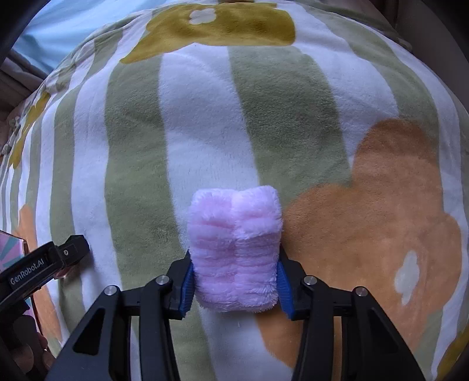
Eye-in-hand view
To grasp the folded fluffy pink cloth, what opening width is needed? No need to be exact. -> Maybe 48 mm.
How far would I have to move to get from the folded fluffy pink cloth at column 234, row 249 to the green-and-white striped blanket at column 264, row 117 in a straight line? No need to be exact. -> Straight line: 95 mm.
